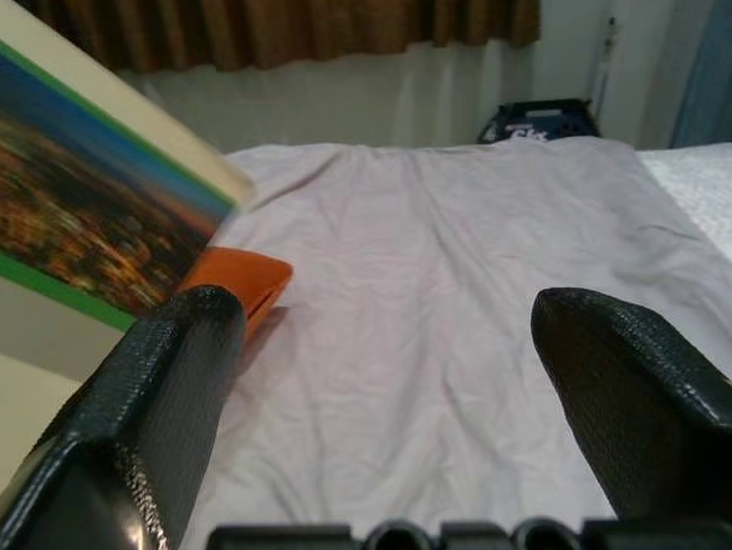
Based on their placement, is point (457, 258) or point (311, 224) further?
point (311, 224)

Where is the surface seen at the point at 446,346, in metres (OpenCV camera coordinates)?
(0.087, 0.078, 0.550)

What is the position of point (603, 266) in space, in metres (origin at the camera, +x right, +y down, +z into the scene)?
(0.310, -0.010, 0.665)

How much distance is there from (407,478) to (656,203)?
2.040 ft

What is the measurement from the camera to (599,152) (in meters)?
0.969

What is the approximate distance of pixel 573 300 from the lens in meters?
0.091

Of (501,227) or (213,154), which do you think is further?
(501,227)

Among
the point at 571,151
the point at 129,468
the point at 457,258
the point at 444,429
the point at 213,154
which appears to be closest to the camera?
the point at 129,468

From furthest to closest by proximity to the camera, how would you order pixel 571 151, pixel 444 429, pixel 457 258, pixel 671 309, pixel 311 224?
pixel 571 151 > pixel 311 224 > pixel 457 258 > pixel 671 309 > pixel 444 429

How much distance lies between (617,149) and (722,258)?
0.404m

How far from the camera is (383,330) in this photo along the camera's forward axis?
584mm

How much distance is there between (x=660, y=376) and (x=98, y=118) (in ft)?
0.814

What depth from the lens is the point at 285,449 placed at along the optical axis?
44.9 cm

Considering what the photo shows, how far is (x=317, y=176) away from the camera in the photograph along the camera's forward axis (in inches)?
38.45

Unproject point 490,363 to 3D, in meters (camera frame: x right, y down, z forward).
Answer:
(0.127, 0.092, 0.522)

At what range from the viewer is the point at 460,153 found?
3.406 ft

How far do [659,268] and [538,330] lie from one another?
61.7 cm

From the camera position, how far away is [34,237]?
23.0 cm

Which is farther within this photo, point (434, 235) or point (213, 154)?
point (434, 235)

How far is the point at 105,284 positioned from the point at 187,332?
0.203m

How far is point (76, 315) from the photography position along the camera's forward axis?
9.68 inches

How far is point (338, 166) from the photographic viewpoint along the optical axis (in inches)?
39.85

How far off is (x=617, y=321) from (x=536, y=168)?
36.56 inches
